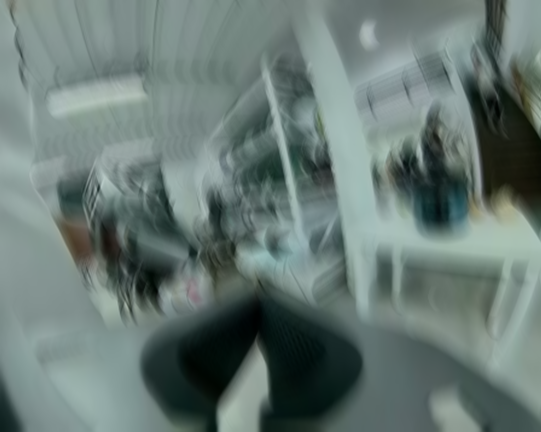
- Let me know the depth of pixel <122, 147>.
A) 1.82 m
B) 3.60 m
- B
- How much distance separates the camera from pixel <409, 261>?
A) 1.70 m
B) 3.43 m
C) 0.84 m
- A
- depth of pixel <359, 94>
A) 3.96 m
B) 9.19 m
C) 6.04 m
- C
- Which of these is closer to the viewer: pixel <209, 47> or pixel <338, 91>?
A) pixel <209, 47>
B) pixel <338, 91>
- B
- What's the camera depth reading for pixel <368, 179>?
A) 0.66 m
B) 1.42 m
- B
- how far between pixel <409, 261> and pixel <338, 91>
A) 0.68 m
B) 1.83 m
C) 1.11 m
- B
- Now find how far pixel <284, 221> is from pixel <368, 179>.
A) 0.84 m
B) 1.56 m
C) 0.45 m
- A
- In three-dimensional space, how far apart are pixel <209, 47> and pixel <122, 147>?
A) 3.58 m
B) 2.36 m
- A
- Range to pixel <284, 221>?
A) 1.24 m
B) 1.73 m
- B
